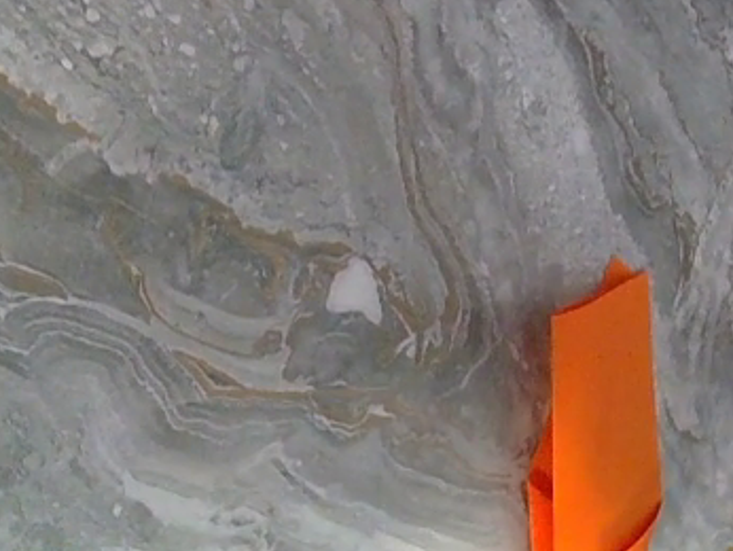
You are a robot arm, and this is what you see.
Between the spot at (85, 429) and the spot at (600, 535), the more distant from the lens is the spot at (600, 535).
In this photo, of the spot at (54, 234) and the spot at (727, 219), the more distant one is the spot at (727, 219).
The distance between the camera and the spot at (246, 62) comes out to two hundred twenty millimetres.
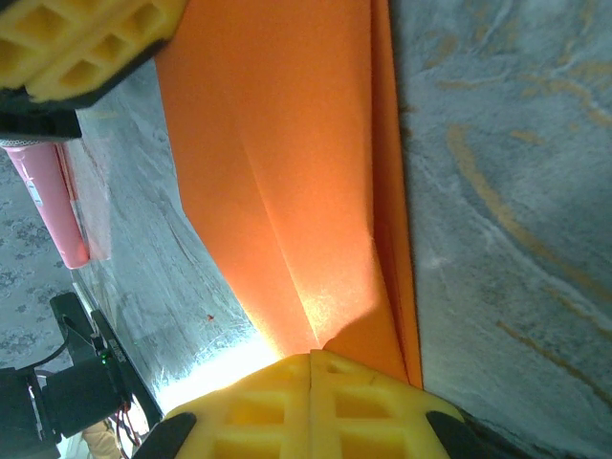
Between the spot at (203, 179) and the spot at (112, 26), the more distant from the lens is the spot at (203, 179).
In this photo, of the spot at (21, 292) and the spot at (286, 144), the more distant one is the spot at (21, 292).
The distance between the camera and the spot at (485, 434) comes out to sixty-two millimetres.
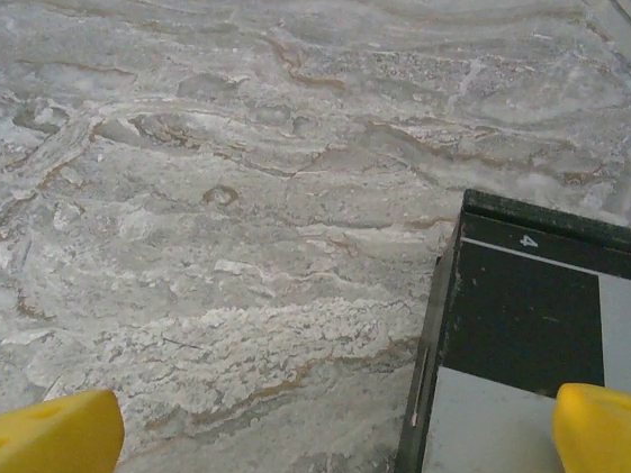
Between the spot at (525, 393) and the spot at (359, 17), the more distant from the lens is the spot at (359, 17).
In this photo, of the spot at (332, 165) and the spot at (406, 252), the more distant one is the spot at (332, 165).
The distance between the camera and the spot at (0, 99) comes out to two hundred twenty-five millimetres.
